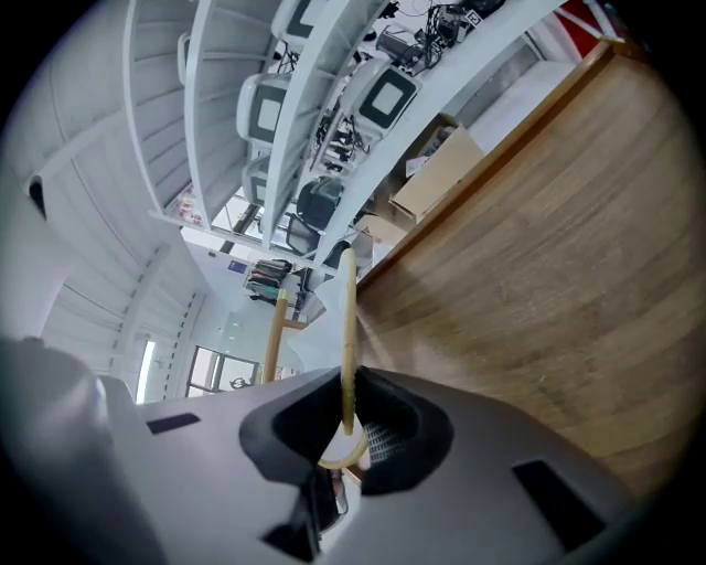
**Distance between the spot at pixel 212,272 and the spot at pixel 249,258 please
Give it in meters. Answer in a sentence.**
The distance separating the spot at pixel 212,272 and the spot at pixel 249,258 is roughly 1.045 m.

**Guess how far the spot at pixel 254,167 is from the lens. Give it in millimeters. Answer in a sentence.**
Seen from the camera, the spot at pixel 254,167 lies at a depth of 745 mm.

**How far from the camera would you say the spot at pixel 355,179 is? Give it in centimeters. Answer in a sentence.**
The estimated depth of the spot at pixel 355,179 from the camera is 81.0 cm.

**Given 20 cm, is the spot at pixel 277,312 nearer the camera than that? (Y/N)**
N

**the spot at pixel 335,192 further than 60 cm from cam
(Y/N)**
Y

